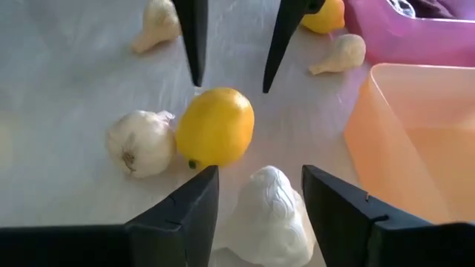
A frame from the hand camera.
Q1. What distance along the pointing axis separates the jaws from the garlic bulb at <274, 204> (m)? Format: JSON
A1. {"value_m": 0.010}

